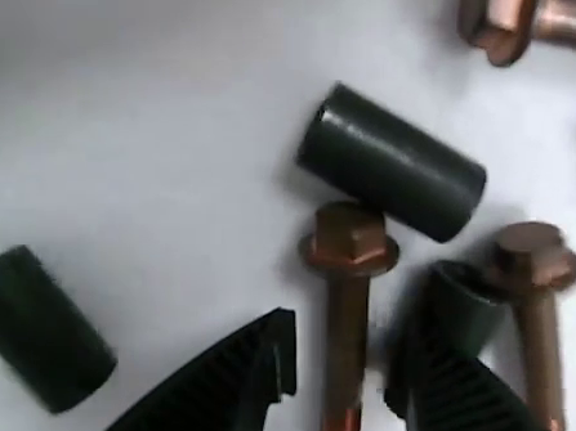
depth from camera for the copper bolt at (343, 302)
Roughly 13 cm.
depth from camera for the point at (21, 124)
Roughly 13 cm.
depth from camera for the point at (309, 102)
Roughly 12 cm.
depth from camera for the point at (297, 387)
Roughly 13 cm.
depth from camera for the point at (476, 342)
Roughly 12 cm.
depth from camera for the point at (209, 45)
Roughly 12 cm.
